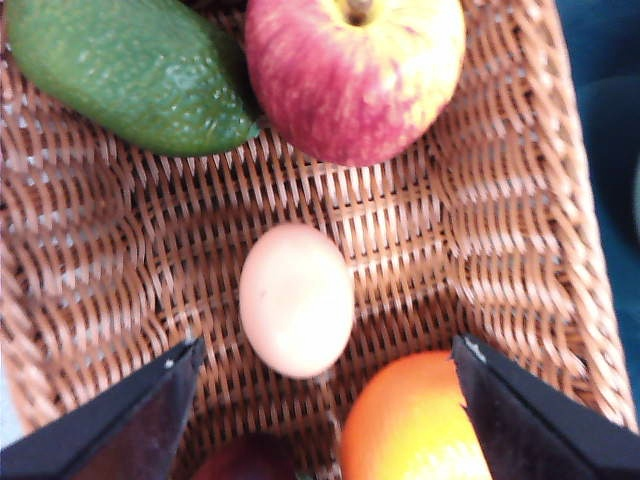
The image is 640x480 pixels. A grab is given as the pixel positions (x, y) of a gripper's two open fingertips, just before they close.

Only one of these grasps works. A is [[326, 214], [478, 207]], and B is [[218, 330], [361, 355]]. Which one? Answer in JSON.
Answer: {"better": "B", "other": "finger_hits_object"}

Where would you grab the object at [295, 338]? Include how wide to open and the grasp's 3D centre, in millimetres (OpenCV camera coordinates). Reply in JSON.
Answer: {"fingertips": [[218, 293], [371, 290]], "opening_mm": 63, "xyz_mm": [-15, 22, 188]}

